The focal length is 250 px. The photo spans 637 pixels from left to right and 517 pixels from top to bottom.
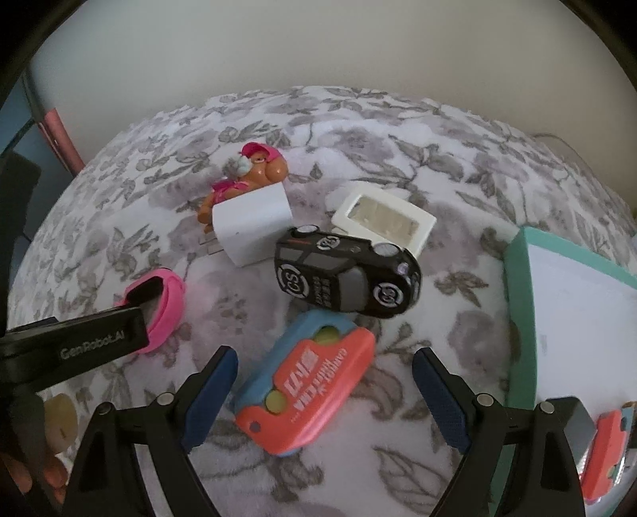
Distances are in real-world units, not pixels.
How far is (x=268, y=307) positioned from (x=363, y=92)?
337 mm

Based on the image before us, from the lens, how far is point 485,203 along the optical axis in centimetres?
16.1

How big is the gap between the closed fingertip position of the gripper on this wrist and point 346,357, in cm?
3.1

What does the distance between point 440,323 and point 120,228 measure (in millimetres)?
286

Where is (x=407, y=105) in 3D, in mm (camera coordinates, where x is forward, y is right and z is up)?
(251, 112, 232)

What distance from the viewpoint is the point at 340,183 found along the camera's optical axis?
0.564ft

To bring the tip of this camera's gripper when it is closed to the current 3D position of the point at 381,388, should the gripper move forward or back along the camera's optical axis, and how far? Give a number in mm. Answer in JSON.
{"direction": "back", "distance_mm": 19}

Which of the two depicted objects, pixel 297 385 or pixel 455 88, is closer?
pixel 297 385

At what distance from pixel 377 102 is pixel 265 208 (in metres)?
0.265

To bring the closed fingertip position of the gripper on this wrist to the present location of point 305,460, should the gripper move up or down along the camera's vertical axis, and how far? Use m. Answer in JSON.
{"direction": "down", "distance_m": 0.051}

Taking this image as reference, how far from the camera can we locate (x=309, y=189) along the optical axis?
17.5 cm

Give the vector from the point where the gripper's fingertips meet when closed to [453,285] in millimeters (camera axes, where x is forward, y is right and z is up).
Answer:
(3, 77, 33)

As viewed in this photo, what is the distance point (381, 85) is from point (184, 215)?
0.349 meters

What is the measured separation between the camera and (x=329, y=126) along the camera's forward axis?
8.73 inches

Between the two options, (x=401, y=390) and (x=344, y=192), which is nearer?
(x=401, y=390)

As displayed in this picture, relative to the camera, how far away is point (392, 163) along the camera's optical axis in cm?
18.6

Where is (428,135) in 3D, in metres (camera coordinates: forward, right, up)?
(0.209, 0.111, 0.153)

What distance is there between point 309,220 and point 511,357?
0.511ft

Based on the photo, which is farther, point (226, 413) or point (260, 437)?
point (226, 413)

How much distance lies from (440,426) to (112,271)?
263 millimetres

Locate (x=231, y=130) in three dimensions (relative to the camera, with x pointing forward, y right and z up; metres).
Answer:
(0.254, -0.116, 0.190)

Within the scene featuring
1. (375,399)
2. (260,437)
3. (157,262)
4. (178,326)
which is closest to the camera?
(260,437)

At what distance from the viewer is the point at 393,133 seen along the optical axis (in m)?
0.211

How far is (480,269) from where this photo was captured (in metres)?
0.135

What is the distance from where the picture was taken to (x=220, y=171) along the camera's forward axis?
18.9cm

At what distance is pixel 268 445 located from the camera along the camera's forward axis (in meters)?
0.084

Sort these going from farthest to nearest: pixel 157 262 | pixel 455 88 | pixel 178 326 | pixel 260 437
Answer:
pixel 455 88 → pixel 157 262 → pixel 178 326 → pixel 260 437
